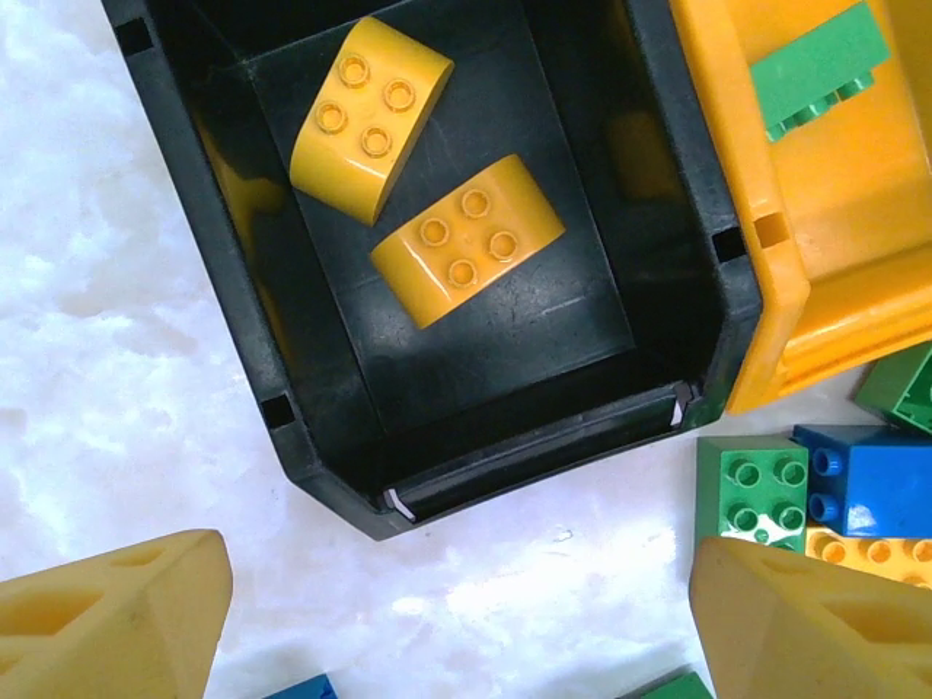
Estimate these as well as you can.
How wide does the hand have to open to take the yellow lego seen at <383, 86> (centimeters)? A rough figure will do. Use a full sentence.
The yellow lego seen at <383, 86> measures 3 cm across.
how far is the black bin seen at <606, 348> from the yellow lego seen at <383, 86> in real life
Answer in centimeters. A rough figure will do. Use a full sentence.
The black bin seen at <606, 348> lies at a distance from the yellow lego seen at <383, 86> of about 12 cm.
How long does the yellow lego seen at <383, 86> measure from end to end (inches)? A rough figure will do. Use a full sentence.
The true length of the yellow lego seen at <383, 86>, not its pixel size, is 2 in.
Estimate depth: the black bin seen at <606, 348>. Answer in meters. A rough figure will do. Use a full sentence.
Along the camera's viewing axis, the black bin seen at <606, 348> is 0.21 m out.
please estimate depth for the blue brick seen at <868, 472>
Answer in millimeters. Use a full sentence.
The estimated depth of the blue brick seen at <868, 472> from the camera is 188 mm.
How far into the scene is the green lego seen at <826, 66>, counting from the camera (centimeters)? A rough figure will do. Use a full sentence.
The distance from the camera to the green lego seen at <826, 66> is 17 cm.
